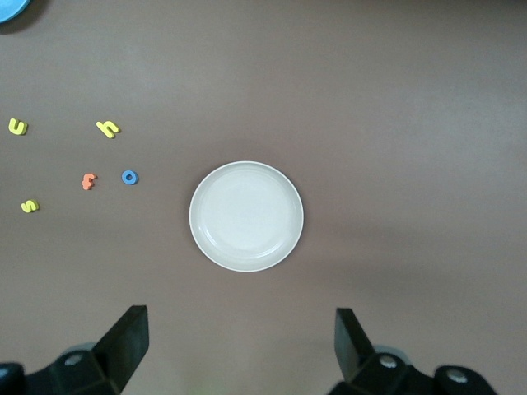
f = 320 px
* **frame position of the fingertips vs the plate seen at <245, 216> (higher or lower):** lower
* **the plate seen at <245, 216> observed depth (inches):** 22.5
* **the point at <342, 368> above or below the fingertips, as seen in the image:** below
